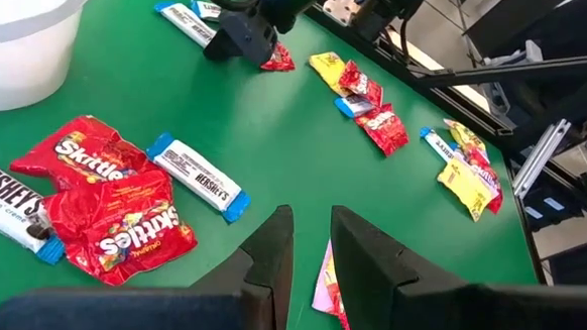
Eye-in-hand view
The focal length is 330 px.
[INFO] closest to lens, the spot at <408, 65> or the pink-and-yellow wrapper at <328, 283>: the pink-and-yellow wrapper at <328, 283>
[INFO] the spot at <104, 238> camera distance: 8 inches
[INFO] the spot at <261, 128> depth value: 14 inches
[INFO] the spot at <166, 157> compared to the spot at <501, 81>, nearer: the spot at <166, 157>
